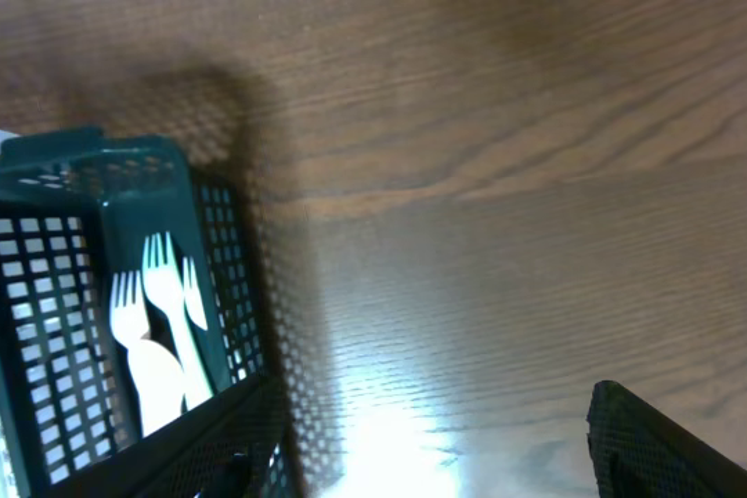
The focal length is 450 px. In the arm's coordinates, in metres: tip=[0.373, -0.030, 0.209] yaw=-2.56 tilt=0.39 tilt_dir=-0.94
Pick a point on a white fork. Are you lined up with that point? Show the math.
White fork: at (163, 289)
Where the gripper would land: (440, 286)
Gap right in the image ≈ -0.190 m
Gap up in the image ≈ -0.002 m
Image right, in the arm's axes = (cos(yaw), sin(yaw)) = (cos(-2.56), sin(-2.56)) = (-0.836, -0.549)
Image up, in the arm's axes = (-sin(yaw), cos(yaw)) = (0.549, -0.836)
Move = gap right * image right + gap up * image up = -0.190 * (-0.836, -0.549) + (-0.002) * (0.549, -0.836) = (0.158, 0.106) m
New position = tip + move = (0.373, -0.030) + (0.158, 0.106) = (0.531, 0.076) m
Distance to move = sqrt(0.158^2 + 0.106^2) = 0.190 m
Lined up (within 0.02 m)? 0.190 >= 0.02, so no
